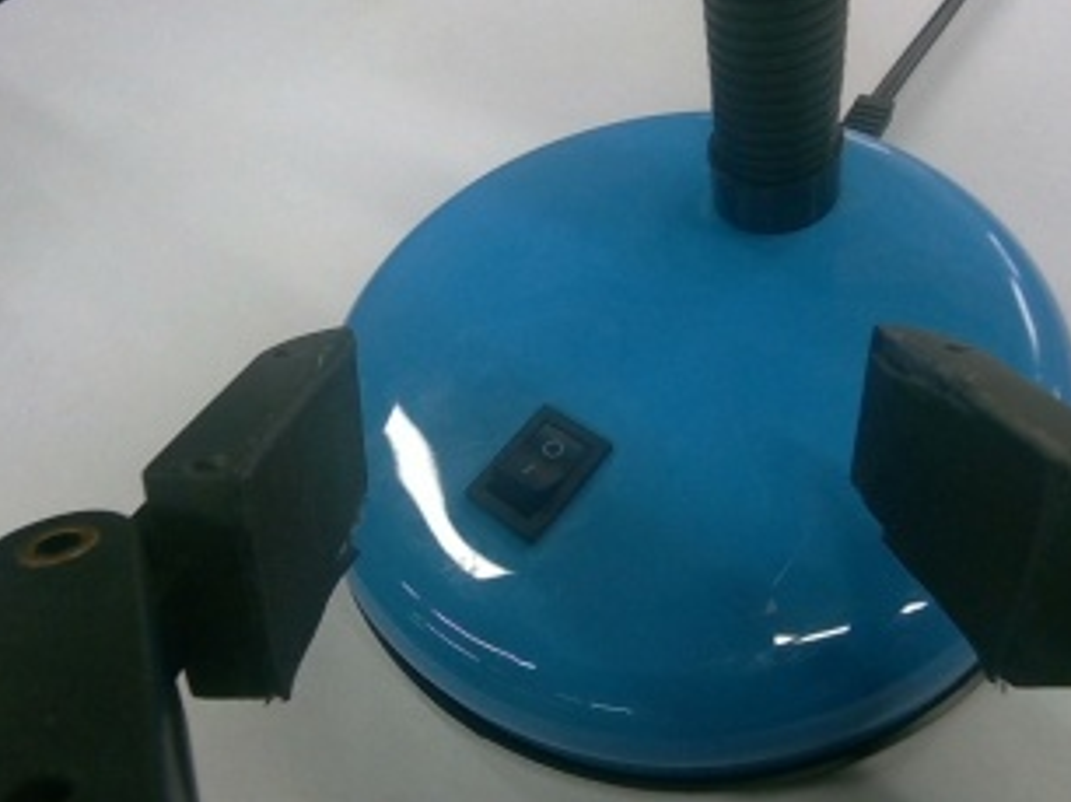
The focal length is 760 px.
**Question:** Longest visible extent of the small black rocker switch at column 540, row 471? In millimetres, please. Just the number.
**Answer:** 21

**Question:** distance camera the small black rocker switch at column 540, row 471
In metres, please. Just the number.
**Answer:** 0.126

